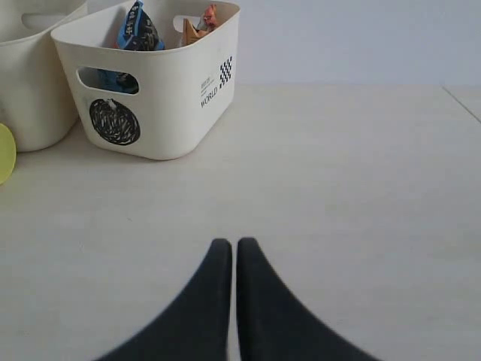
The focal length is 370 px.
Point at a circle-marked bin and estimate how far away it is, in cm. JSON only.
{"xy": [159, 123], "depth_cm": 42.8}
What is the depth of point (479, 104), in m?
0.604
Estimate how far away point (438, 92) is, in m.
0.639
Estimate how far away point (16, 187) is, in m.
0.425
